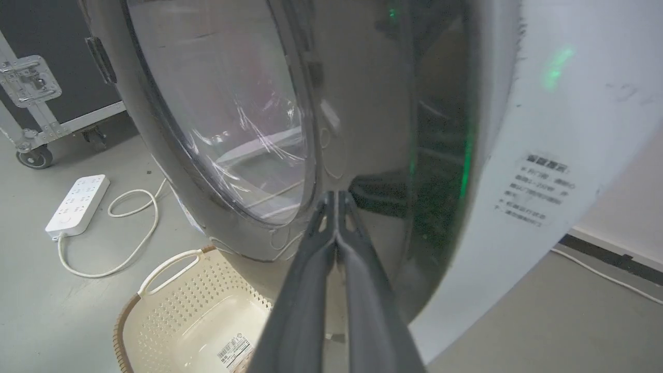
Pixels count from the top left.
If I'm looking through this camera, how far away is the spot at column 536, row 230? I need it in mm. 160
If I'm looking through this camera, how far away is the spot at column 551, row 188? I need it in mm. 142
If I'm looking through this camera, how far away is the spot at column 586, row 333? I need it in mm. 515
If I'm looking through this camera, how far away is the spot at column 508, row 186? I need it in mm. 156
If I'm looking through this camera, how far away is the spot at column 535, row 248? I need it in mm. 167
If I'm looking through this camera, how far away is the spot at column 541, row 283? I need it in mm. 606
